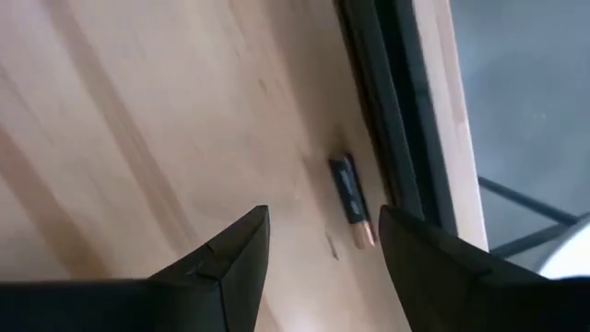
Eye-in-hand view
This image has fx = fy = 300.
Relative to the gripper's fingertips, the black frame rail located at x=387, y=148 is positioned 0.023 meters to the right, 0.022 meters up and 0.014 meters forward.
